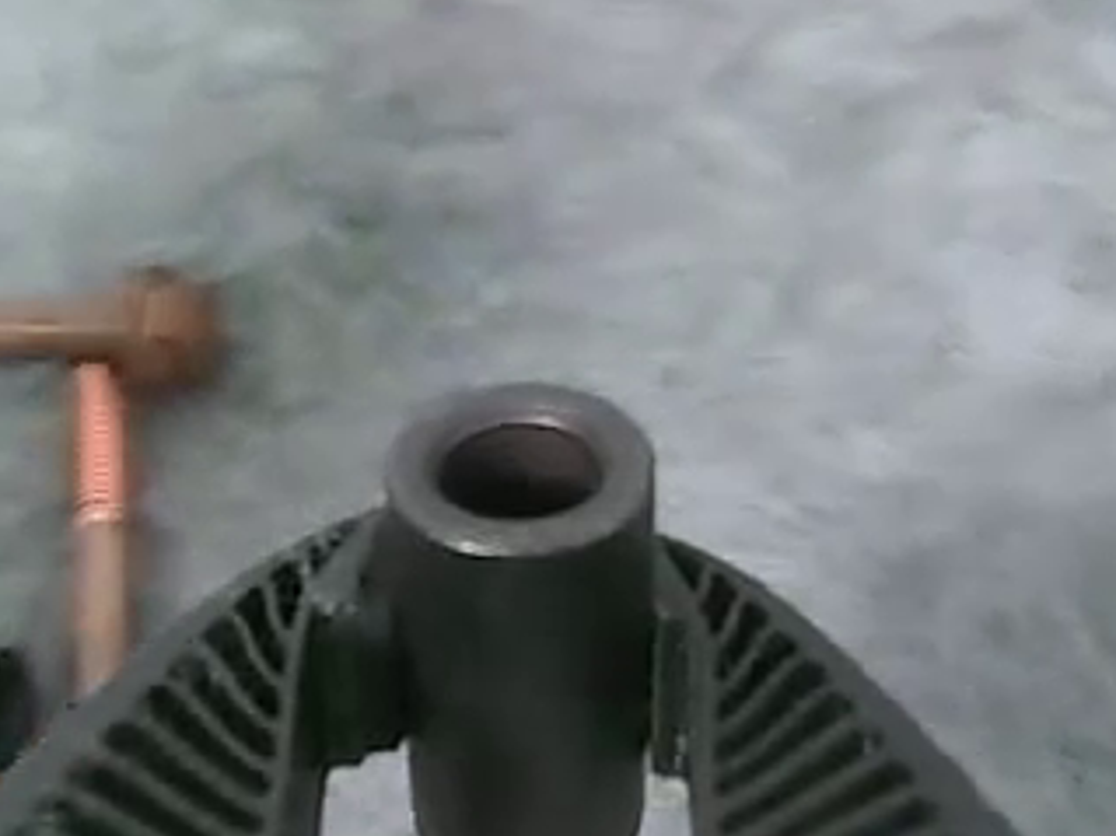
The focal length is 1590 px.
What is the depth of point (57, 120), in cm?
28.6
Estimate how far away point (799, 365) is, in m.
0.254
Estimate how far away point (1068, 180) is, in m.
0.265
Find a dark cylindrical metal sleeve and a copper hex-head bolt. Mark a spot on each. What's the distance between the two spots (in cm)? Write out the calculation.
Dark cylindrical metal sleeve: at (509, 561), depth ≈ 10.7 cm
Copper hex-head bolt: at (152, 327), depth ≈ 24.9 cm
Gap in the image plane ≈ 6.2 cm
Depth gap = 24.9 − 10.7 = 14.2 cm
Straight-line distance = √(gap in the image plane² + depth gap²) = √(6.2² + 14.2²) = 15.5 cm
